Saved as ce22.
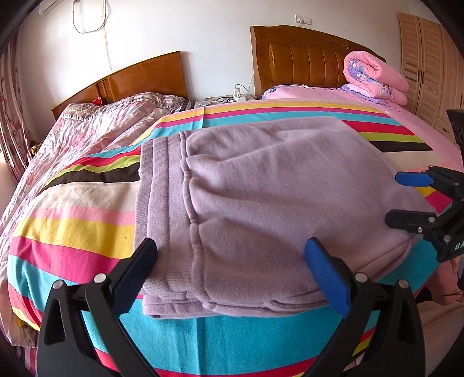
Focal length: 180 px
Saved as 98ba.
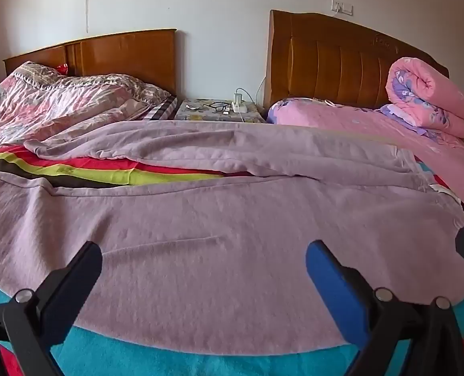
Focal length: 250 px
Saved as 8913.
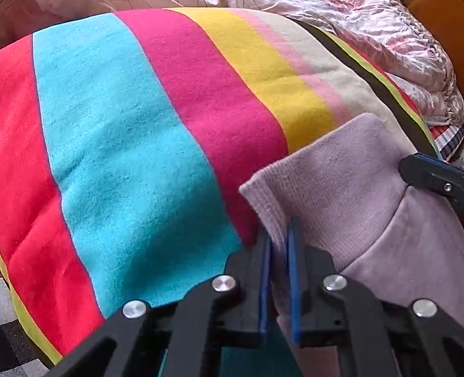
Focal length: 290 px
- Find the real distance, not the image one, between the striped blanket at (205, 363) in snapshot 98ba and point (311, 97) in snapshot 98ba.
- 1602 mm
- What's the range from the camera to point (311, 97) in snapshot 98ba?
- 1484 mm
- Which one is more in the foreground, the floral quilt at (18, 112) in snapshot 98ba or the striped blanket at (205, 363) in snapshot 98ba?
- The striped blanket
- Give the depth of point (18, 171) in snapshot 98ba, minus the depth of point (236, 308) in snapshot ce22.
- 241 mm
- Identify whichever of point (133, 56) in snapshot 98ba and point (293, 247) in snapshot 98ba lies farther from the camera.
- Point (133, 56) in snapshot 98ba
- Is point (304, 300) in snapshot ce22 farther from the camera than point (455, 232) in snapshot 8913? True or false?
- False
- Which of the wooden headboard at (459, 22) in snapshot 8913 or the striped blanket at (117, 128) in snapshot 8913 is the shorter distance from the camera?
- The striped blanket
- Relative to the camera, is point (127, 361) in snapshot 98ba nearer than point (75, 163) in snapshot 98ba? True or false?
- True
